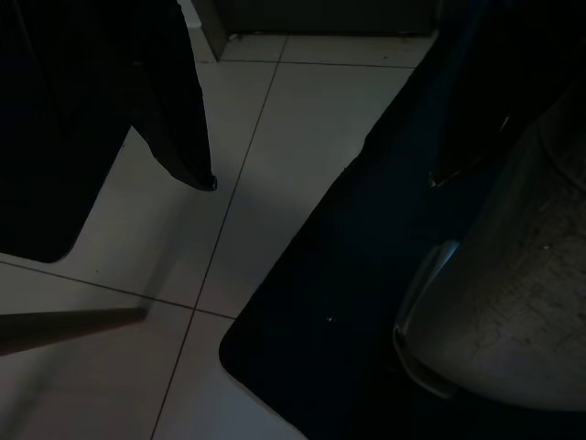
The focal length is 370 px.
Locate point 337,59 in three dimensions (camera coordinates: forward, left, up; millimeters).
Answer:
(866, -102, 366)

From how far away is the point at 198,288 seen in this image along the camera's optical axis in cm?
69.4

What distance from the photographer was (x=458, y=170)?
10.3 centimetres

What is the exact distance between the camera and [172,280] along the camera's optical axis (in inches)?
27.96

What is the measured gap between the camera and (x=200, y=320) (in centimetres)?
66.2

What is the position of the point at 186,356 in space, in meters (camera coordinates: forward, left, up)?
(0.640, 0.186, -0.242)

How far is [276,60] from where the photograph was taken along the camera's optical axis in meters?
0.883

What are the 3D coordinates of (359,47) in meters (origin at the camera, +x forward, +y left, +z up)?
(0.862, -0.152, 0.392)

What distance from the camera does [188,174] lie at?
102 mm

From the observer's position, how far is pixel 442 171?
0.356 feet

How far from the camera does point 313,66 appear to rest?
0.870 metres

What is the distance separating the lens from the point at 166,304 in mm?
691
